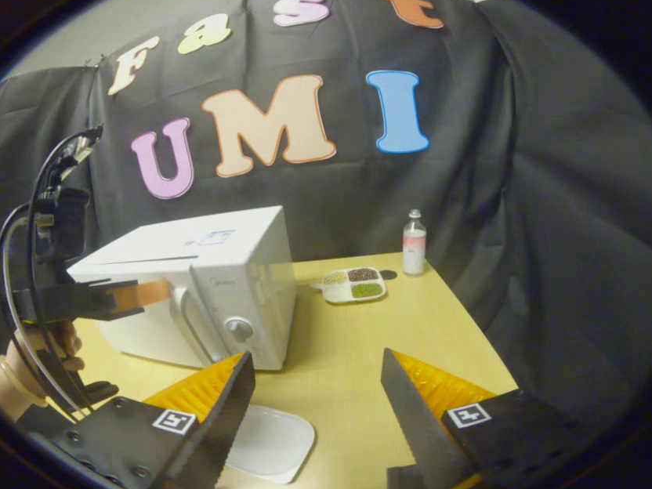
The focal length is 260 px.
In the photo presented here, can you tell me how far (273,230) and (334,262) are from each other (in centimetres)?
35.2

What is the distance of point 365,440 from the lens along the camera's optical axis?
0.231 meters

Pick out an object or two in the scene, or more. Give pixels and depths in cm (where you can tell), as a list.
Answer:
- yellow wooden counter [352,339]: 44.2 cm
- white plate [274,441]
- round knob [238,327]: 31.6 cm

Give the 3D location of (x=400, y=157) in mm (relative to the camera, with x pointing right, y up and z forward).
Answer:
(211, 275, 643)

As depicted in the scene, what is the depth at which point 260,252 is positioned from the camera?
1.136 ft

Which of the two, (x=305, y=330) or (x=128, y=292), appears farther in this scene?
(x=305, y=330)

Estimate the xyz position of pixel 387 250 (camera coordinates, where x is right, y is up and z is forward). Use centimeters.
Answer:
(19.2, -2.0, 76.4)

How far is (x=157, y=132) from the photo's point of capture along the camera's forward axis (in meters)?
0.619

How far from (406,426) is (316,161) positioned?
2.228 feet

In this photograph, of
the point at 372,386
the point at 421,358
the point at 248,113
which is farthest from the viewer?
the point at 248,113

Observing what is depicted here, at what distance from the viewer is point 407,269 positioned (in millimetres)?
630

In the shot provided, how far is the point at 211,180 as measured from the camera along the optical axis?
0.689 meters

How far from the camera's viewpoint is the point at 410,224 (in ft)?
1.955

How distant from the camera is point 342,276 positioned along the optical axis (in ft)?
2.189

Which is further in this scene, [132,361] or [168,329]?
[132,361]

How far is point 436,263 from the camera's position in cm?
77.3

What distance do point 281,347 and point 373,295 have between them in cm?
26.3

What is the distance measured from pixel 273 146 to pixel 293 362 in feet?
1.993
